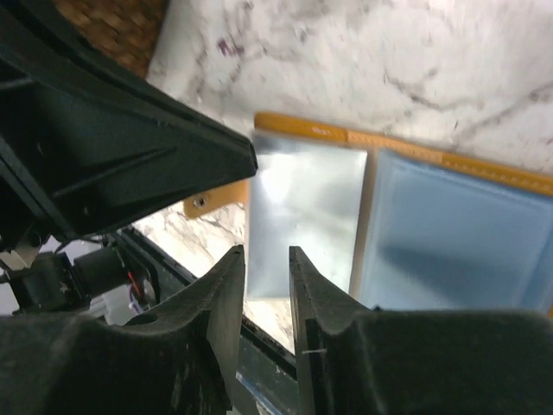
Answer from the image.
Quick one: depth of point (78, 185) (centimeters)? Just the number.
13.0
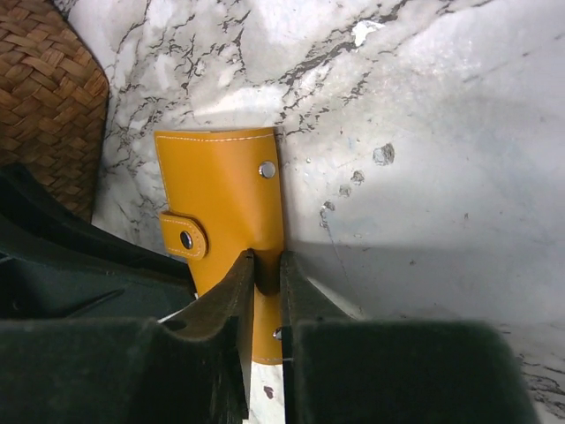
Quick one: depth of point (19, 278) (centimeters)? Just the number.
16.3
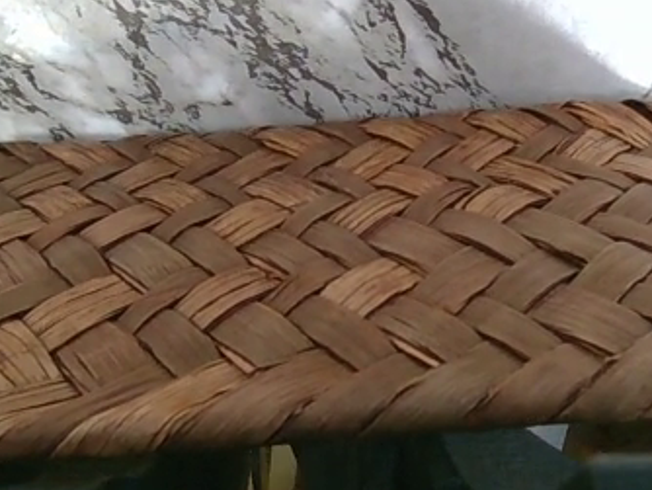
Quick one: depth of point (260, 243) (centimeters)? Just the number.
11.2
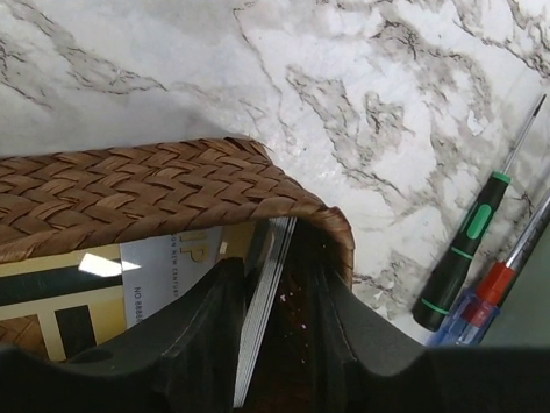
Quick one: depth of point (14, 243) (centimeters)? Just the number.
10.8
